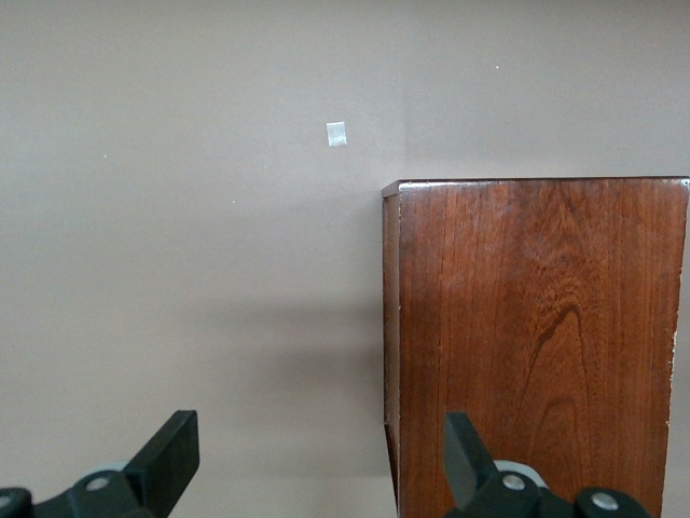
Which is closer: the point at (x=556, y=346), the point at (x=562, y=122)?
the point at (x=556, y=346)

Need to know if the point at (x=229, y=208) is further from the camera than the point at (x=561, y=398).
yep

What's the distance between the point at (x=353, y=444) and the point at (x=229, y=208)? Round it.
39 cm

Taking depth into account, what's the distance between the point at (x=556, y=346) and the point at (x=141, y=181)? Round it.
54 cm

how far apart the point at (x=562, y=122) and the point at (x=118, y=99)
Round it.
60 cm

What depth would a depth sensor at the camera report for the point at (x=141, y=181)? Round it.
57 cm

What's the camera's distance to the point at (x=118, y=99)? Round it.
55 cm

